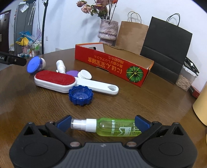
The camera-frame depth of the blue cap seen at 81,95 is 8.5 in.
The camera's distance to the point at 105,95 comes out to 9.7 in.
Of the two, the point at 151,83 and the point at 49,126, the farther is the point at 151,83.
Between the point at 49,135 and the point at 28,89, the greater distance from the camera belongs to the point at 28,89.
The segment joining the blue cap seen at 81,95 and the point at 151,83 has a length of 11.4 in.
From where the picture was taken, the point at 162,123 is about 7.8 in away.
